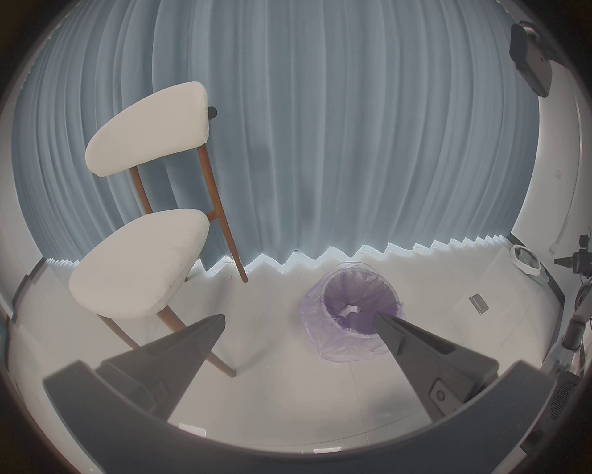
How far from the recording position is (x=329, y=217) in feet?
2.482

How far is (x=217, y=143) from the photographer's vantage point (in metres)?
0.474

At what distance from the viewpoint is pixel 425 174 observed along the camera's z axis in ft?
2.088

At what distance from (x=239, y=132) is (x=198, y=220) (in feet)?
1.253

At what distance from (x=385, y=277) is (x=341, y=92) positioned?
2.810 ft

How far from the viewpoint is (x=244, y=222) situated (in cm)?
71.5

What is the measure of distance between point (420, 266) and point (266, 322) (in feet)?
2.960

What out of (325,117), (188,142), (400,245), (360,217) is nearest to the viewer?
(188,142)

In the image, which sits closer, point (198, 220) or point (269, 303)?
point (198, 220)

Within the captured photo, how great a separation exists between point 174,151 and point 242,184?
30.7 cm

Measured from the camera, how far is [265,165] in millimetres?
556

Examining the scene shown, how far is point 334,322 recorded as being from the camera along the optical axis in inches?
13.91

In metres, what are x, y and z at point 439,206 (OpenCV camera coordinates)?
(0.852, -0.182, 0.742)

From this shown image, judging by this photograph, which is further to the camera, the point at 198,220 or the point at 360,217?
the point at 360,217

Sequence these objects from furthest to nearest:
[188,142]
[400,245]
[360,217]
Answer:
[400,245]
[360,217]
[188,142]

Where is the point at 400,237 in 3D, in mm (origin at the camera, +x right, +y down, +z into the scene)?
(648, 2, 878)

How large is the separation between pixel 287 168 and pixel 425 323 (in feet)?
2.893

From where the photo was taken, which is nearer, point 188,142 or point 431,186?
point 188,142

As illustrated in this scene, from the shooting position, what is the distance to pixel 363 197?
0.646 meters

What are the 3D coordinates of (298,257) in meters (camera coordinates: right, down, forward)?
(0.016, 0.113, 0.898)

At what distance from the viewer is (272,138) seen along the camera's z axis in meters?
0.485

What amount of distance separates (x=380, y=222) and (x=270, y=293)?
67.7 centimetres

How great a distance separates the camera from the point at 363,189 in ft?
2.062
